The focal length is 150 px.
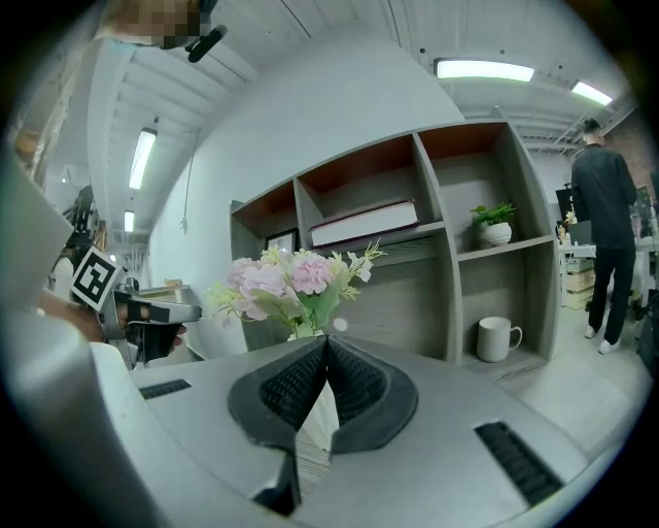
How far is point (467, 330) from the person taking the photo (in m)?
0.319

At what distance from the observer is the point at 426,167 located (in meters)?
0.251

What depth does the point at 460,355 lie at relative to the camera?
0.748ft

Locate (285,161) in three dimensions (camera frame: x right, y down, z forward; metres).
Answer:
(-0.181, -0.425, 0.568)

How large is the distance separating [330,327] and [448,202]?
512 mm

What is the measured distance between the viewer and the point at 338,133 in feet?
1.550

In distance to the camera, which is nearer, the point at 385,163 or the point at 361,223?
the point at 361,223

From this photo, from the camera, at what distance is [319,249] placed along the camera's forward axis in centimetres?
34.5

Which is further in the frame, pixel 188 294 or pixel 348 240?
pixel 188 294

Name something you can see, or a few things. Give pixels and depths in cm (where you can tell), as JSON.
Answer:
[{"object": "flowers", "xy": [292, 281], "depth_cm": 14.4}, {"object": "mug", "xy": [497, 337]}]

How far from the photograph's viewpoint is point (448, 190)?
0.334m

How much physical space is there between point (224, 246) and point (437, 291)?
37.71 inches

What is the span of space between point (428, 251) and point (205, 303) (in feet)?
4.239

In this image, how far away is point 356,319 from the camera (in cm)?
45.7

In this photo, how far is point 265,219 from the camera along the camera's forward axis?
0.609 meters

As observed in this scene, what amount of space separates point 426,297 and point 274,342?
58.6cm

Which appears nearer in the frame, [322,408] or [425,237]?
[322,408]

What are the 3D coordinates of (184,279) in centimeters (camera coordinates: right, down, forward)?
(-127.5, 14.5, 107.8)
